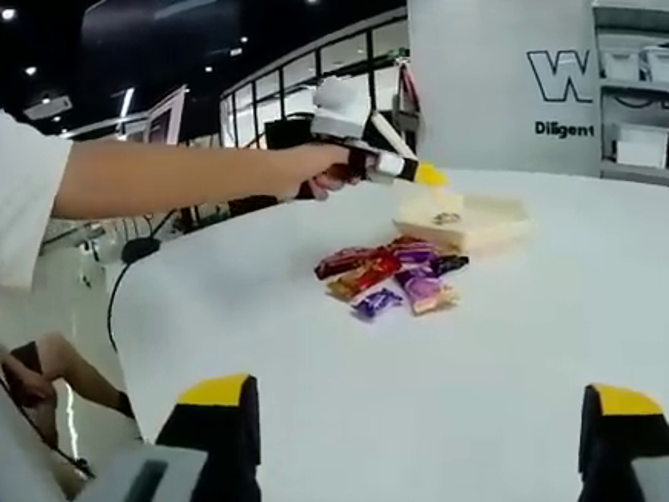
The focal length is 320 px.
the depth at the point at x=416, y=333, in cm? approx. 24.2 cm
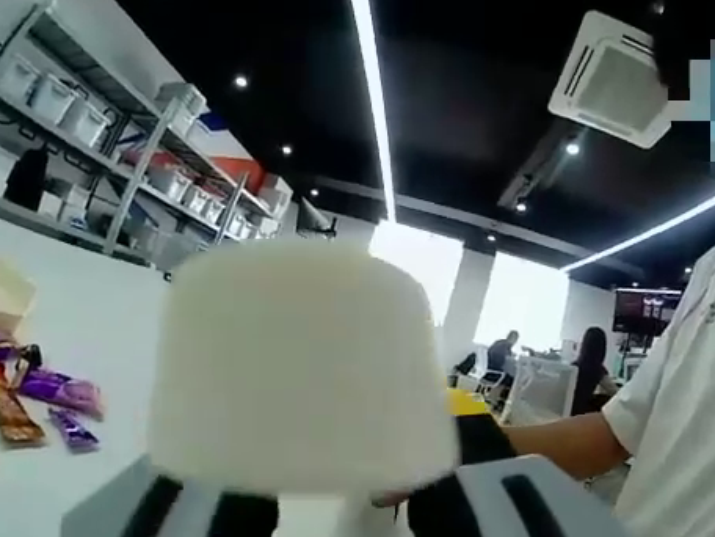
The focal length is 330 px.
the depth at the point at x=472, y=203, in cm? approx. 489.5 cm
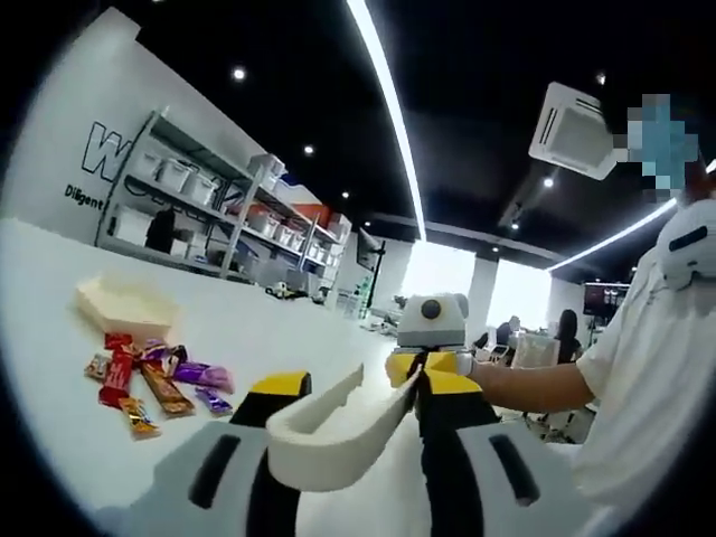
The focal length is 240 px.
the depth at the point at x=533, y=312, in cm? approx. 456.4 cm
